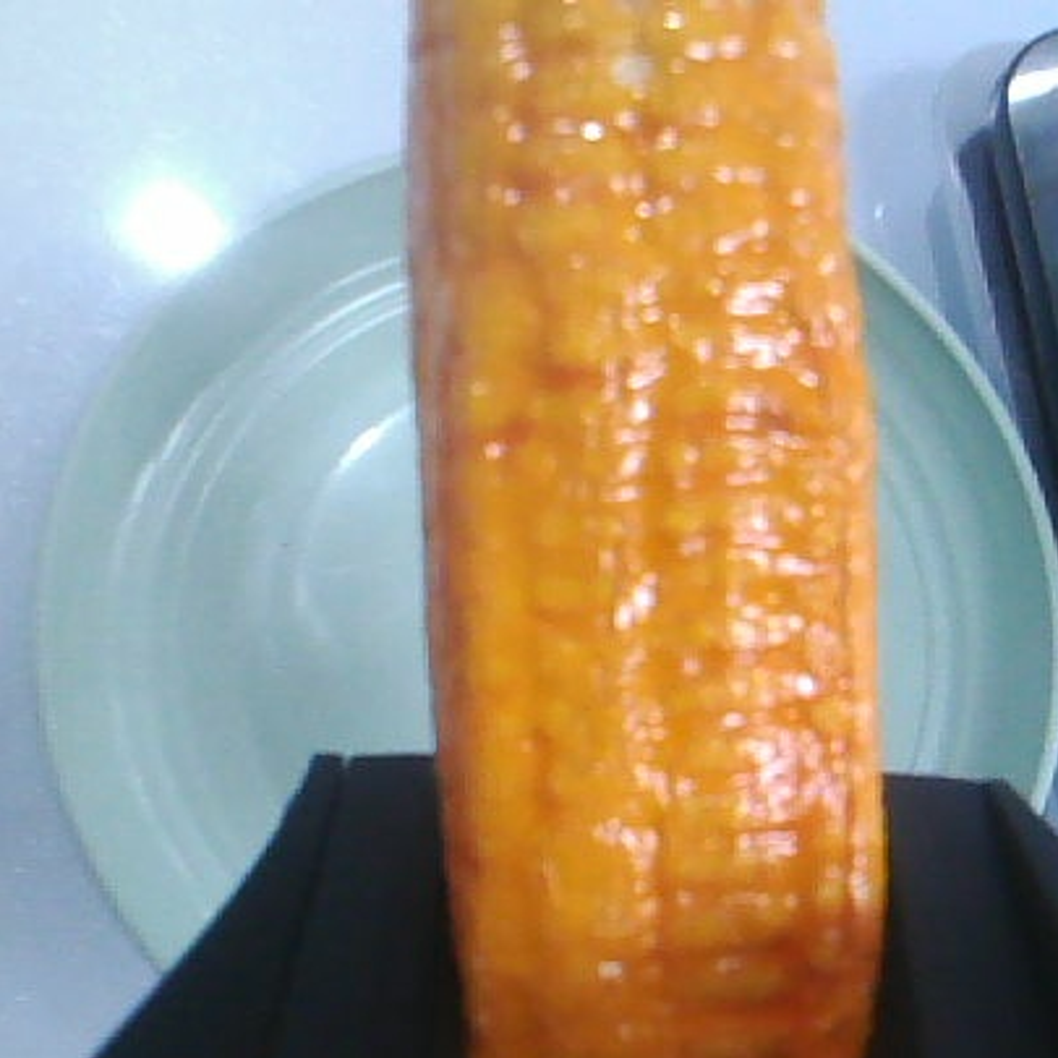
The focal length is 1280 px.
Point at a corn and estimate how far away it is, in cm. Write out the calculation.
Pixel: (651, 683)
Edge pixels: (433, 633), (876, 608)
Size in the image = √((876 − 433)² + (633 − 608)²) = 444 px
Actual size ≈ 3.2 cm
Distance from the camera = focal length × actual size / size in the image = 1280 × 3.2 / 444 = 9.2 cm
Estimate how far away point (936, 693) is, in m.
0.274
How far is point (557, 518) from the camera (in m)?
0.087
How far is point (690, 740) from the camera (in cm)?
8.6
